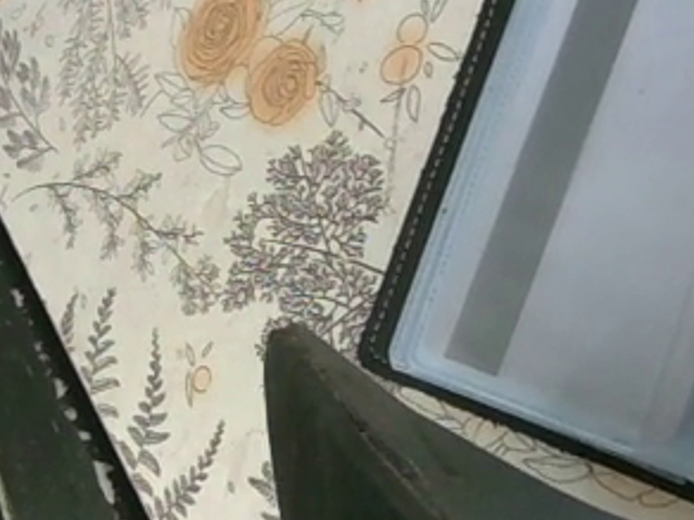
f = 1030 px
Prompt: What distance is point (547, 103) from the camera at? Reply in plain English.
Response: That's 233 millimeters.

Prompt: In terms of distance from the camera, by what margin does point (374, 103) exceed point (609, 134)? Reply in plain English.
Response: 59 millimeters.

Prompt: At what distance from the camera does point (571, 134) appear? Reply in plain English.
Response: 228 millimeters, roughly.

Prompt: What's the distance from my viewpoint to point (569, 331)? Reply in plain English.
Response: Maybe 217 millimeters.

Prompt: I'm trying to figure out if point (604, 502) or point (412, 74) is closer to the camera. Which? Reply in plain English.
Response: Point (604, 502) is closer to the camera.

